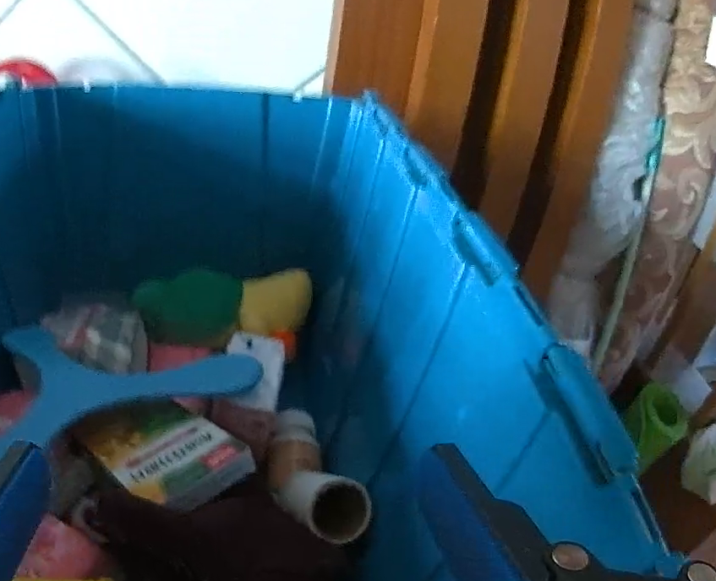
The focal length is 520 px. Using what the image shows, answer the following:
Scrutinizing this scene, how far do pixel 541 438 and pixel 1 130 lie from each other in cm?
49.2

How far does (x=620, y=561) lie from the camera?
131 mm

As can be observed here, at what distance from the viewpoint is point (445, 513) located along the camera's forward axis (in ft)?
0.327

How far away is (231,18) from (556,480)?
0.742 meters

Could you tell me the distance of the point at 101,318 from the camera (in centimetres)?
42.7

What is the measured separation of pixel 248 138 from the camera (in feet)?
1.728

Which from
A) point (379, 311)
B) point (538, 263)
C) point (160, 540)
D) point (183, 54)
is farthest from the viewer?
point (538, 263)

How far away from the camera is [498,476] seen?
20.4 centimetres

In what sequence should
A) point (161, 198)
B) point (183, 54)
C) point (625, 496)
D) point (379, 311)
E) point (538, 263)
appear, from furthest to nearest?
point (538, 263)
point (183, 54)
point (161, 198)
point (379, 311)
point (625, 496)

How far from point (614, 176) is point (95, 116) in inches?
31.98

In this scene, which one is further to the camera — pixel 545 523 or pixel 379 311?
pixel 379 311

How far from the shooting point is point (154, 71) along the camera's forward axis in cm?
69.9

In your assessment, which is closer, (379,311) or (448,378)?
(448,378)

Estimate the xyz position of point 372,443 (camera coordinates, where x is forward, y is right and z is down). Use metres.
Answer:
(0.352, 0.013, 0.105)

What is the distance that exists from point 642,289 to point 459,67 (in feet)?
1.949

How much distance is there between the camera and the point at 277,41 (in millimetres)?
728

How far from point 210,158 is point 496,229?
509 millimetres

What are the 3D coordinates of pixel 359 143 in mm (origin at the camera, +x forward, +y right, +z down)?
(497, 5, -143)

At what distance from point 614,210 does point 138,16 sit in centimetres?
84.1

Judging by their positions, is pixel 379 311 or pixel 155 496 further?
pixel 379 311

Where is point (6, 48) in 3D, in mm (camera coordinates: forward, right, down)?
(598, -510, -383)

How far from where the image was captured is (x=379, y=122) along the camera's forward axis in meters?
0.455

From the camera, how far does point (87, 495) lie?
1.110ft
